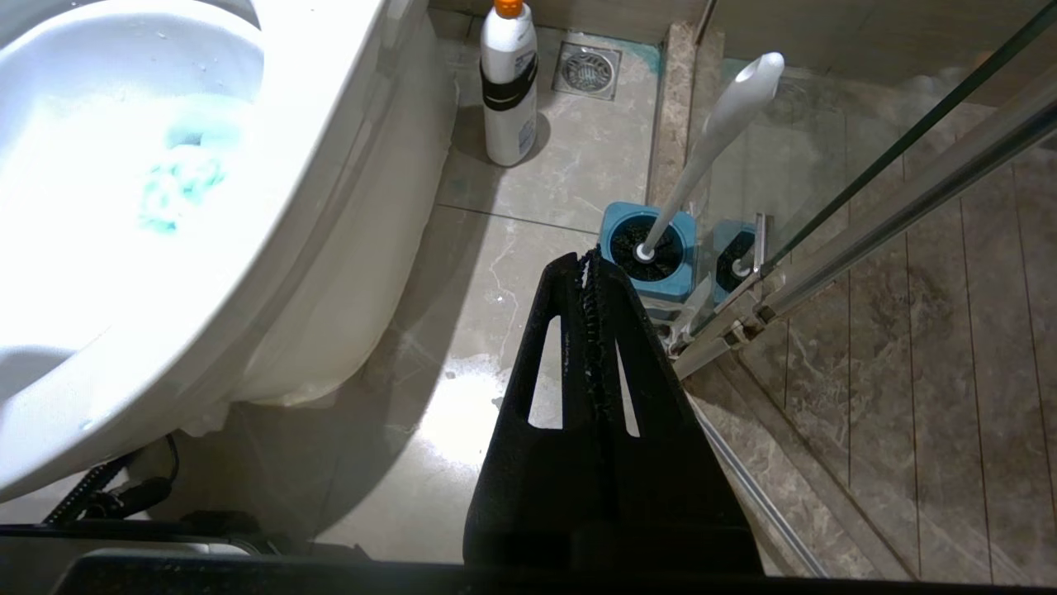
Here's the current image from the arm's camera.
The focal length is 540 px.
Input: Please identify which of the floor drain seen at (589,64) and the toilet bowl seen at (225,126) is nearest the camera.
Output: the toilet bowl
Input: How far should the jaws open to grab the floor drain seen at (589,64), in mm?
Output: roughly 90 mm
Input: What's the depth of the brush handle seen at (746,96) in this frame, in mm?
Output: roughly 317 mm
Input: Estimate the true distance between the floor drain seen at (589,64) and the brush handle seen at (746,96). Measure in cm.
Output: roughly 55.4 cm
